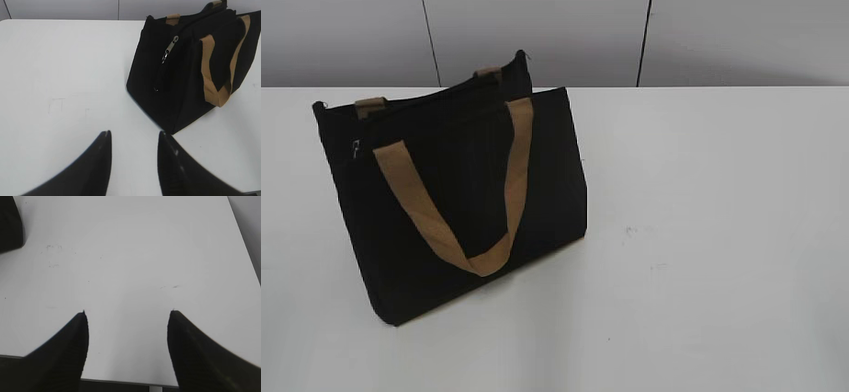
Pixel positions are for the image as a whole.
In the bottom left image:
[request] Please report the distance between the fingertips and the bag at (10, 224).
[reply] Around 15.3 inches
